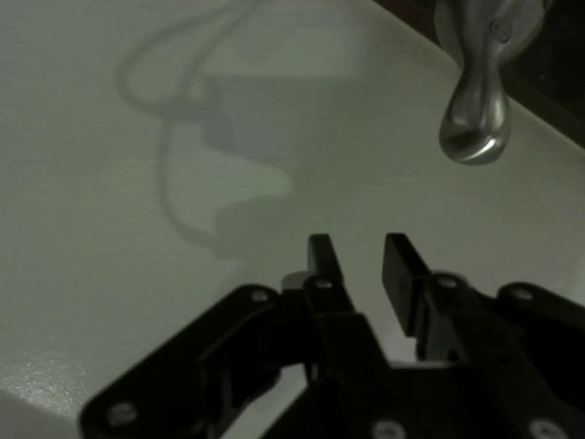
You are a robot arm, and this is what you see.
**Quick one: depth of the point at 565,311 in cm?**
I'd say 11.4 centimetres.

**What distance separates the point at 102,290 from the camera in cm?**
26.9 centimetres or so.

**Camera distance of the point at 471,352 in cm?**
Close to 9.2 centimetres.

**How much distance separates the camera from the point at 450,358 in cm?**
Roughly 10.2 centimetres from the viewpoint.

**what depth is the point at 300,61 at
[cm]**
Somewhere near 30.4 centimetres.

